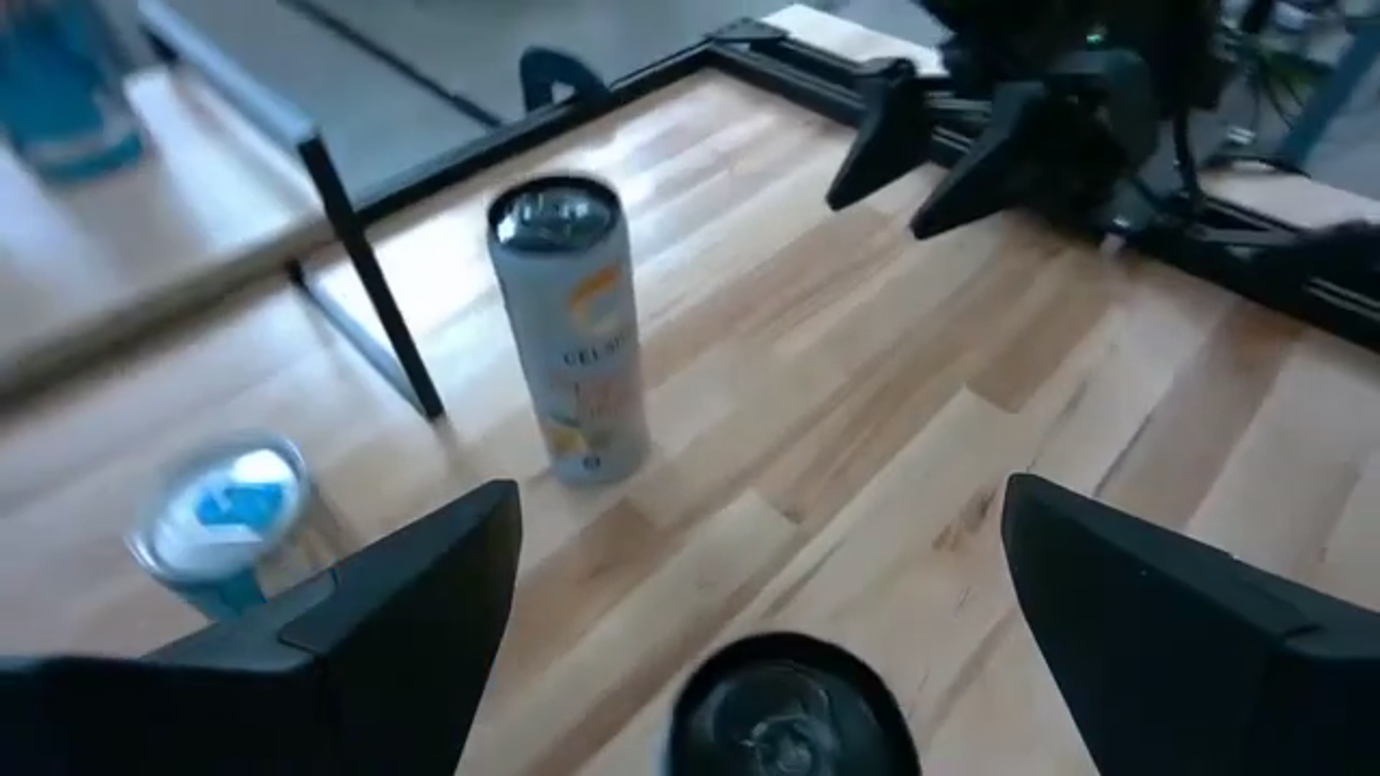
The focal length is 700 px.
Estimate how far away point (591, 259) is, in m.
0.270
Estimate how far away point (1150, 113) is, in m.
0.308
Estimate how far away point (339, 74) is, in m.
2.528
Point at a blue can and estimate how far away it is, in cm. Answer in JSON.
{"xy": [70, 121], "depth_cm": 29.7}
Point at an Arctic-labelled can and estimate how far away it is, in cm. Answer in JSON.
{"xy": [557, 225], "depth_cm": 27.5}
